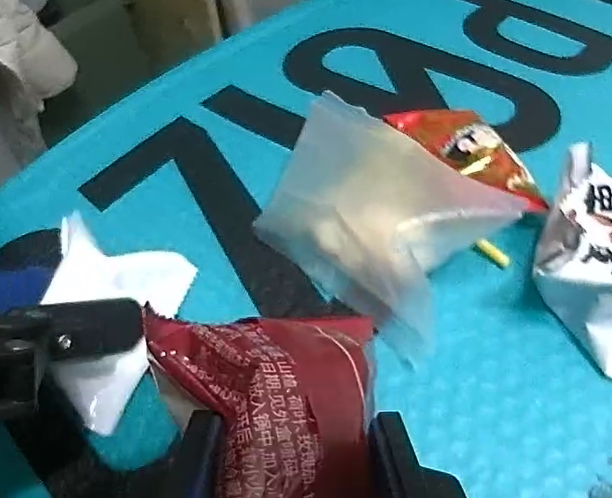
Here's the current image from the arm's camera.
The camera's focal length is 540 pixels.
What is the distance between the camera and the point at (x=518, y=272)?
It's roughly 0.194 m from the lens.
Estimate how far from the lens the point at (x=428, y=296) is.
Depth: 0.192 m.
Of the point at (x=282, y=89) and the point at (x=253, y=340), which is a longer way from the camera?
The point at (x=282, y=89) is more distant.
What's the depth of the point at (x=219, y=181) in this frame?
It's about 0.255 m away.
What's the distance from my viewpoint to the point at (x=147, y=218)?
0.246 m.
